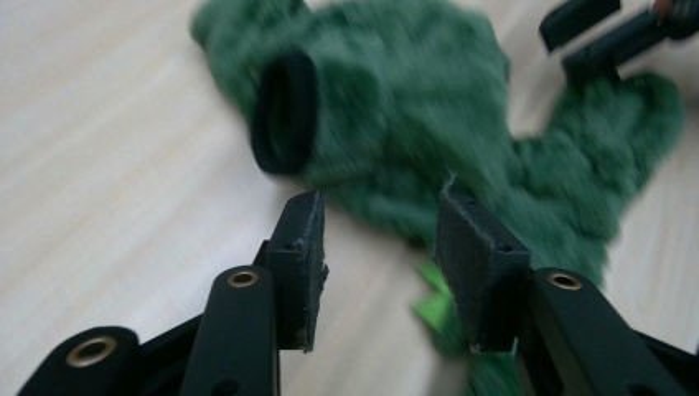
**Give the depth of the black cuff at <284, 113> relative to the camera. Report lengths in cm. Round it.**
17 cm

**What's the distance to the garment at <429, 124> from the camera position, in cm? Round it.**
15 cm

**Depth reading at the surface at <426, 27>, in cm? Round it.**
18 cm

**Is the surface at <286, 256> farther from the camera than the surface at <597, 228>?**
nope

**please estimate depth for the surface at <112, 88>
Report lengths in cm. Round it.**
21 cm

